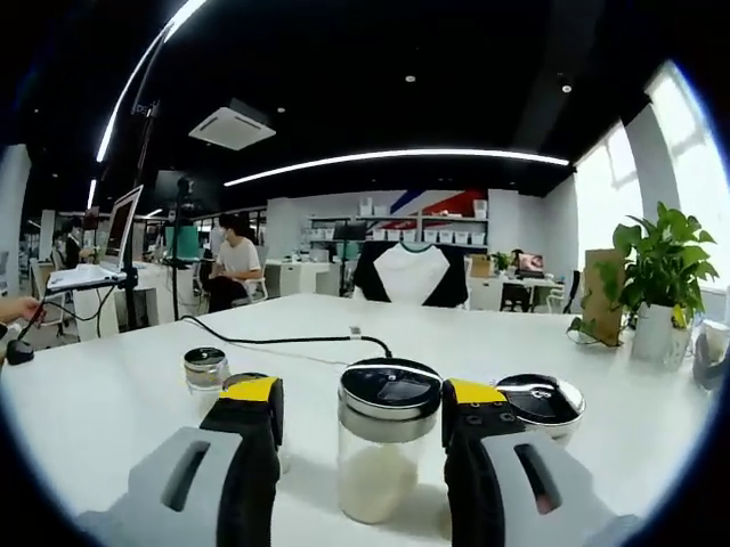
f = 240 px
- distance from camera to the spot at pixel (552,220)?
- About 3.44 meters
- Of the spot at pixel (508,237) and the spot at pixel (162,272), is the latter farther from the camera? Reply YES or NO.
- NO
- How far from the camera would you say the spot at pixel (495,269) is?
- About 2.61 meters
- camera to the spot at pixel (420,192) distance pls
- About 4.78 meters
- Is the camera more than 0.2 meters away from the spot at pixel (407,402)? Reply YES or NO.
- NO
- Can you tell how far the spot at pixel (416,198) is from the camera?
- About 4.81 meters
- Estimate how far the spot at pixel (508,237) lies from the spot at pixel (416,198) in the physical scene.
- About 2.05 meters
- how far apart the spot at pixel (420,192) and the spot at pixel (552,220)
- About 2.82 meters
